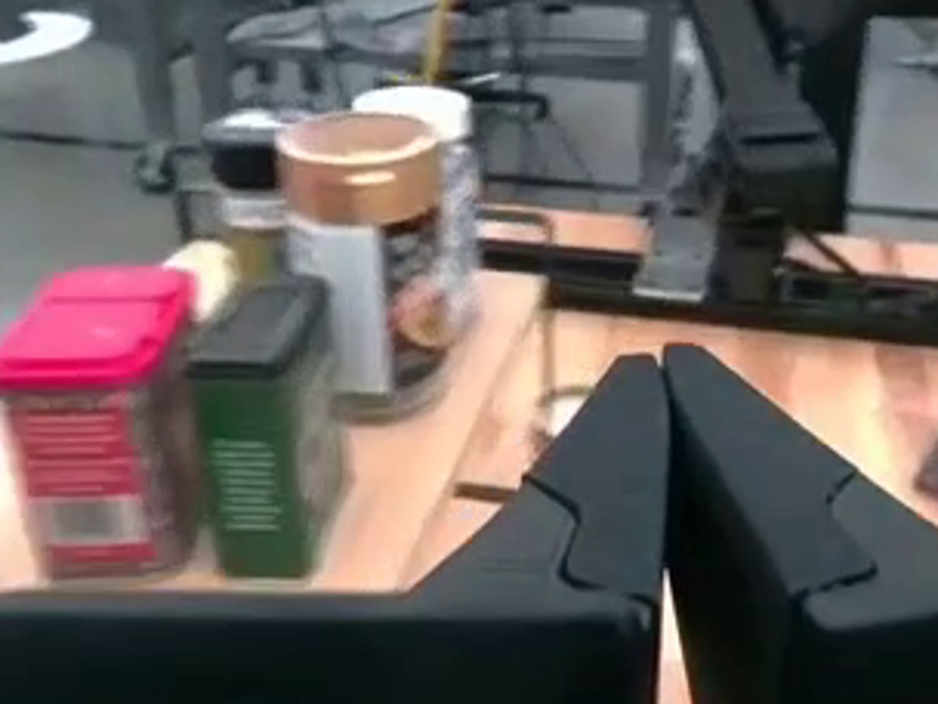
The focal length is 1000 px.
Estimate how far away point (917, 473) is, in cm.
60.8
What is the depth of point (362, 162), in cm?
35.2
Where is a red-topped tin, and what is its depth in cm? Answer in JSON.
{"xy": [94, 331], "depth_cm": 29.9}
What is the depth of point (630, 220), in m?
0.946
